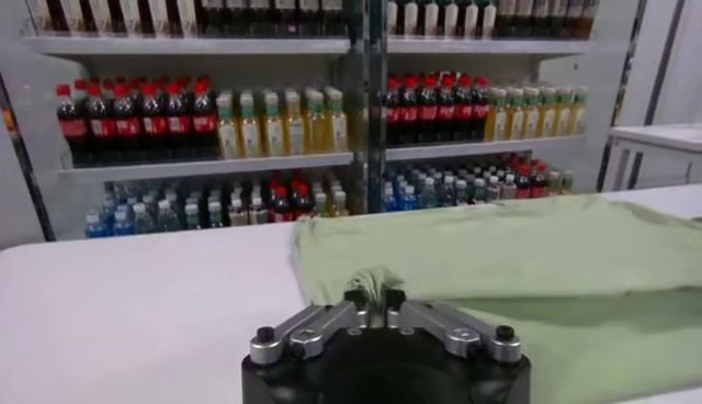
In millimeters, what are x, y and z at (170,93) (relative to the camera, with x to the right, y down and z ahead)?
(-549, -346, 1093)

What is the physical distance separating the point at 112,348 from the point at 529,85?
1.629 meters

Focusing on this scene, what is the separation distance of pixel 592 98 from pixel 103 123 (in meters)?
1.748

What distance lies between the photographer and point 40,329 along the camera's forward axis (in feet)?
1.059

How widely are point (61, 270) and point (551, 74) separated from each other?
6.200ft

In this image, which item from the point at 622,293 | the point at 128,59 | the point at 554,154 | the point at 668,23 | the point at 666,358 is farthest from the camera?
the point at 668,23

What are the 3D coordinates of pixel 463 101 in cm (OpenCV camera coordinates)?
(41.1, -38.8, 132.1)

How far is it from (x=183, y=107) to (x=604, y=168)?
1.565 metres

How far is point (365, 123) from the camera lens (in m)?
1.150

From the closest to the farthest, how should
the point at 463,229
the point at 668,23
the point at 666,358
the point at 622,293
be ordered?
the point at 666,358, the point at 622,293, the point at 463,229, the point at 668,23

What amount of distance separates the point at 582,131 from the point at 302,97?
1.148m

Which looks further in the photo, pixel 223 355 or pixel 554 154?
pixel 554 154

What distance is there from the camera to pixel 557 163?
163.4 centimetres

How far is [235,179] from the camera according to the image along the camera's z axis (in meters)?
1.430

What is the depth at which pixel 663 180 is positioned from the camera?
2.442m

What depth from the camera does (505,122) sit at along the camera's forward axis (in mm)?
1377

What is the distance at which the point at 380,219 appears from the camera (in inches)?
20.91

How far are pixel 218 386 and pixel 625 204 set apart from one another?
592mm

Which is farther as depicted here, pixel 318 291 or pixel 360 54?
pixel 360 54

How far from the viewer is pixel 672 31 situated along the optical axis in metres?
2.058

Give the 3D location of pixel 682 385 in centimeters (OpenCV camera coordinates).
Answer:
(23.5, 12.6, 25.5)

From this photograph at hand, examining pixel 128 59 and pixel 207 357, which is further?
pixel 128 59

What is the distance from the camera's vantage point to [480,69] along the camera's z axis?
1.631m
